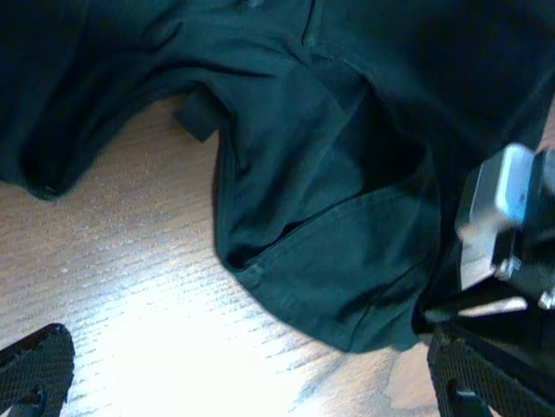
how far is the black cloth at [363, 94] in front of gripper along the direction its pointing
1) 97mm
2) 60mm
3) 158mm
3) 158mm
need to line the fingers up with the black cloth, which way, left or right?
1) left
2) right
2) right
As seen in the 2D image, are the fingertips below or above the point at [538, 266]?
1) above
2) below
2) below
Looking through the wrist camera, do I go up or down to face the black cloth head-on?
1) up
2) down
1) up
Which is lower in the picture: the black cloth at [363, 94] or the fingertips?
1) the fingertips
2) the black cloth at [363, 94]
1) the fingertips
